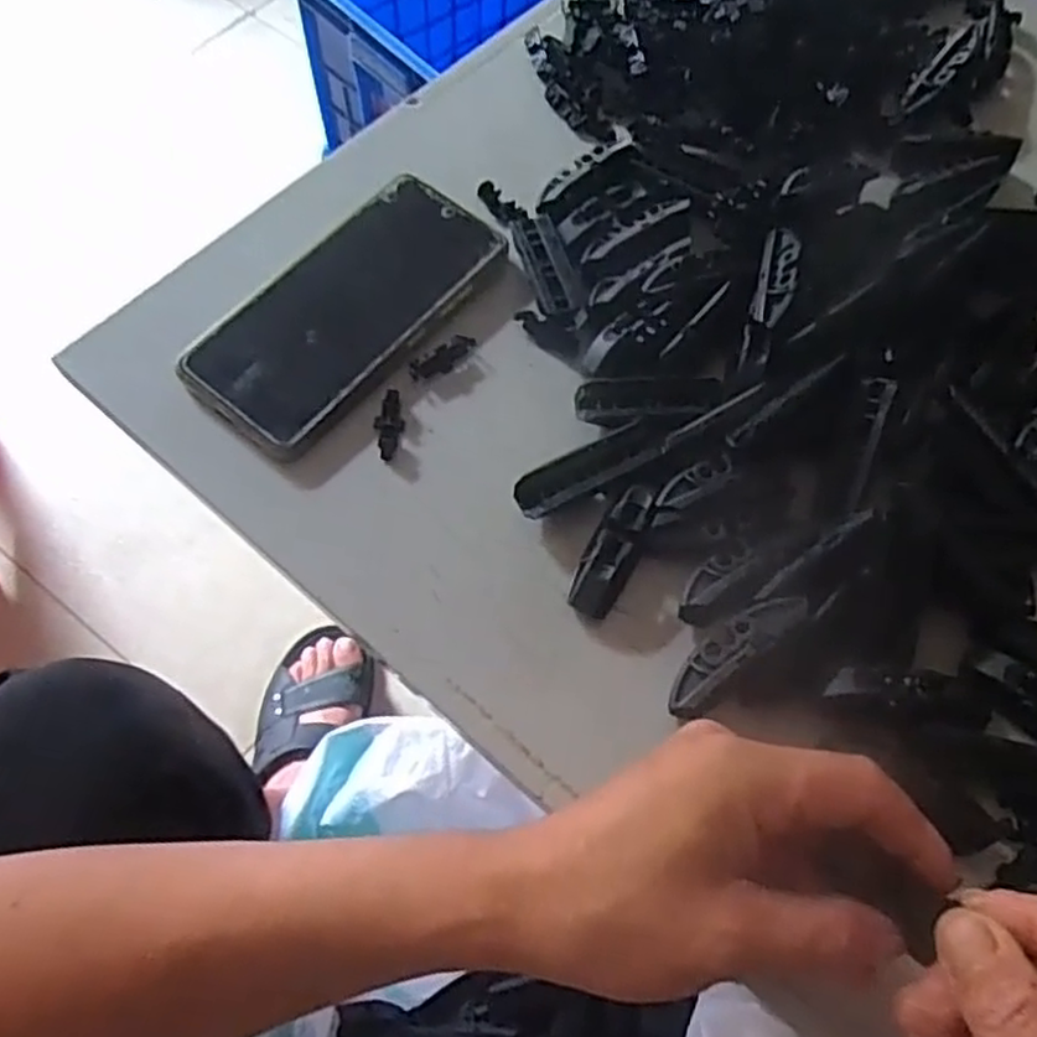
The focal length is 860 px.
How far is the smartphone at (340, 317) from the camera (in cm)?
42.5
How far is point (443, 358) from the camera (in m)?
0.422
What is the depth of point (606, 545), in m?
0.369
